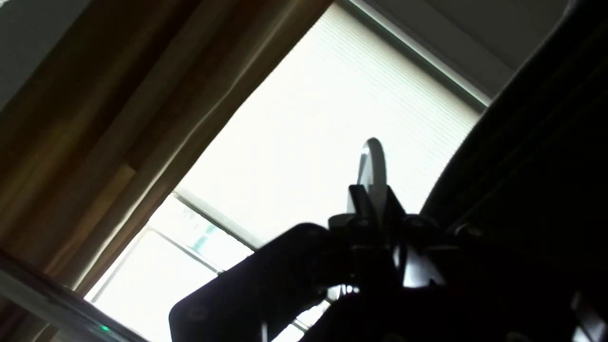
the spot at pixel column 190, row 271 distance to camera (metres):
1.36
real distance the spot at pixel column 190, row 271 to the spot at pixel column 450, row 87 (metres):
1.22
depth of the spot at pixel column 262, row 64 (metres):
1.13
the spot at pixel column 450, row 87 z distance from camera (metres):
1.32
